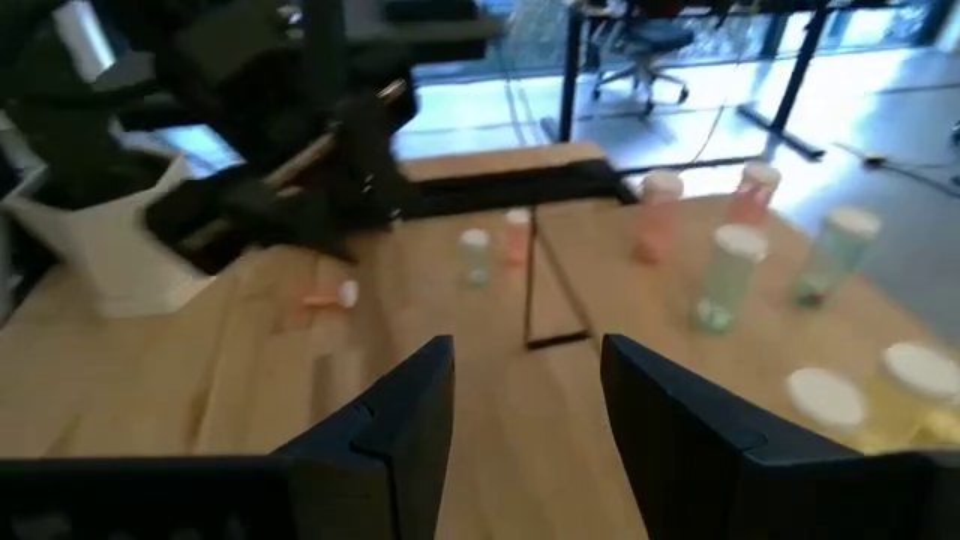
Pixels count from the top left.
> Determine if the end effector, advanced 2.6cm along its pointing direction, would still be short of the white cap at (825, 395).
Yes.
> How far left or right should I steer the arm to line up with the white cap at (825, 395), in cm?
Looks like 11.5cm right.
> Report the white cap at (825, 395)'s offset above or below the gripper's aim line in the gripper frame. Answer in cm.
It's 5.2cm down in the gripper's frame.
